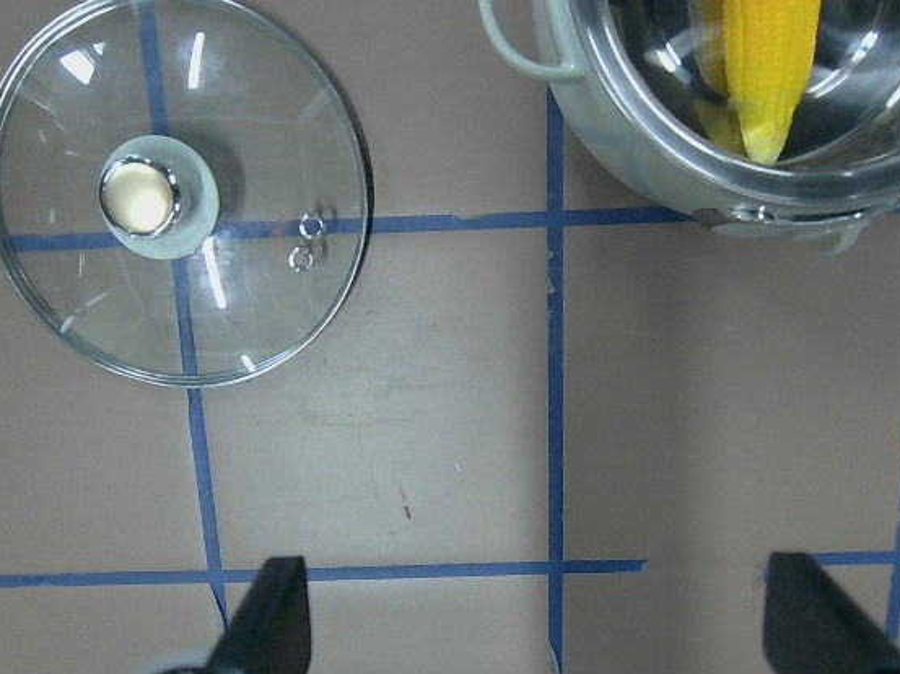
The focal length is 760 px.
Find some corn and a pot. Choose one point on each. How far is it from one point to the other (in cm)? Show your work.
Corn: pixel (768, 33), depth ≈ 36.1 cm
Pot: pixel (892, 113), depth ≈ 38.3 cm
Gap in the image plane ≈ 7.7 cm
Depth gap = 38.3 − 36.1 = 2.2 cm
Total distance = √(gap in the image plane² + depth gap²) = √(7.7² + 2.2²) = 8.0 cm
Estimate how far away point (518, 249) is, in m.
0.47
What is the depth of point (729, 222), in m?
0.38
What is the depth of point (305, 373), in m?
0.49
